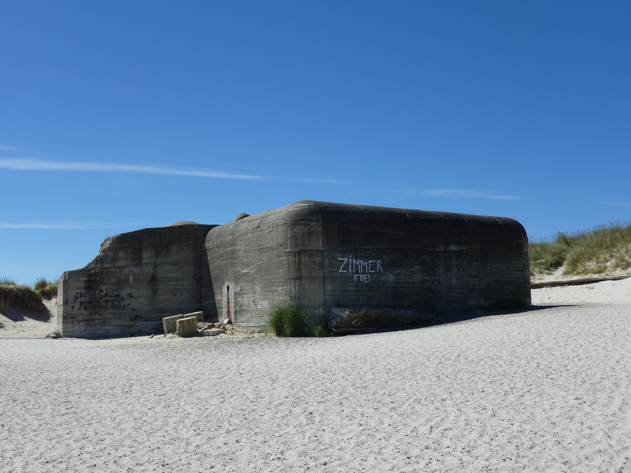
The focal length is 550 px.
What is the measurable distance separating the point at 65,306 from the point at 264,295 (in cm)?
595

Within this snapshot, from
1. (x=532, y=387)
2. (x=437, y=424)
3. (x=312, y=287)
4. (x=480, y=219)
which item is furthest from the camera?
(x=480, y=219)

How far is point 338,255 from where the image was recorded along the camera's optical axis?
1217 cm

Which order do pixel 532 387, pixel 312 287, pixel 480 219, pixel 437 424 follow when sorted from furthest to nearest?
1. pixel 480 219
2. pixel 312 287
3. pixel 532 387
4. pixel 437 424

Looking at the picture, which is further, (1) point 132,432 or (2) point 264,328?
(2) point 264,328

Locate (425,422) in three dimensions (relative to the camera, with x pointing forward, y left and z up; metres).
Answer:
(5.16, -1.03, -1.75)

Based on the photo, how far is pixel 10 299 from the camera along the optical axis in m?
21.8

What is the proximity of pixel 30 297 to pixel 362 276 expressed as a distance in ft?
53.3

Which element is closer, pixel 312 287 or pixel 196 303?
pixel 312 287

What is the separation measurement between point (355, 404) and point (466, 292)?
8483 mm

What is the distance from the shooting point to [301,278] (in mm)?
11883

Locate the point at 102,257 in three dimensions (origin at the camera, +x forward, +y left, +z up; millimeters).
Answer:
(15180, 5877, -574)

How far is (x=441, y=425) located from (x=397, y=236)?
8.05m

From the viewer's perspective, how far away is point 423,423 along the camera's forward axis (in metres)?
5.14

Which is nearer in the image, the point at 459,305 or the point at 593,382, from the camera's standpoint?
the point at 593,382

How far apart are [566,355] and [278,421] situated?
423cm

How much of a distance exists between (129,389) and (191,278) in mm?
8748

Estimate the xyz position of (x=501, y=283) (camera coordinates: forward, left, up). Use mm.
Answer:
(14156, -4771, -1211)

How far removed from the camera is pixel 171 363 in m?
8.71

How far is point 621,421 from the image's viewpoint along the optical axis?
5.05 m

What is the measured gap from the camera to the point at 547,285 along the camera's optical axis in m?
20.9

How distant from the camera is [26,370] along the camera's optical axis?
27.6 feet

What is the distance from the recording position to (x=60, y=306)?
14.9m
